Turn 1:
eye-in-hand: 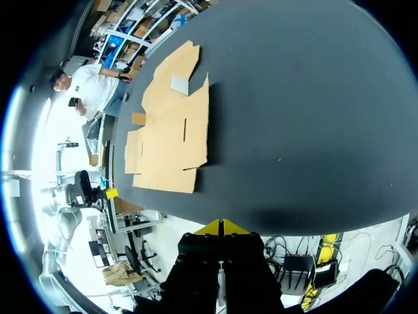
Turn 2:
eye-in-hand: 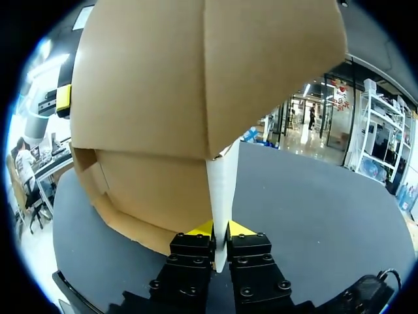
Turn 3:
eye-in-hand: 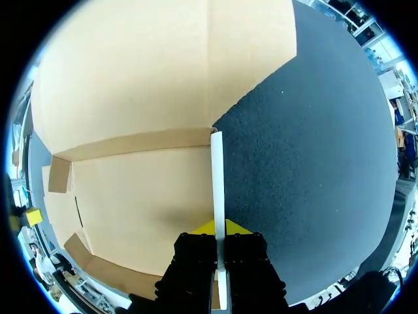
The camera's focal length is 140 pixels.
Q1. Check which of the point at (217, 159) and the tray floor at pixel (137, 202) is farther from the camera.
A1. the tray floor at pixel (137, 202)

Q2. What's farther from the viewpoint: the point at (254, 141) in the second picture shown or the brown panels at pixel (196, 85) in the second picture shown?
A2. Farther: the point at (254, 141) in the second picture shown

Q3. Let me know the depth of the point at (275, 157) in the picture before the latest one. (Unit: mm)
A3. It's roughly 442 mm from the lens.

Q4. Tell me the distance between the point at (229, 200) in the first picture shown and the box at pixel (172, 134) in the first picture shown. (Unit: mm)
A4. Somewhere around 170 mm.

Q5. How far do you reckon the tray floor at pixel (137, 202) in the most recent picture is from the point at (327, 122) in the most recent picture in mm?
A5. My estimate is 197 mm.

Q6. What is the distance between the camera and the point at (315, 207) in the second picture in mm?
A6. About 207 mm.

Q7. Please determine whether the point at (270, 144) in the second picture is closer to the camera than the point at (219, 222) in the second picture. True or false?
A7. False.

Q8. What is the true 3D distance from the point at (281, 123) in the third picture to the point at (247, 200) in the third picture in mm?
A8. Looks like 70 mm.

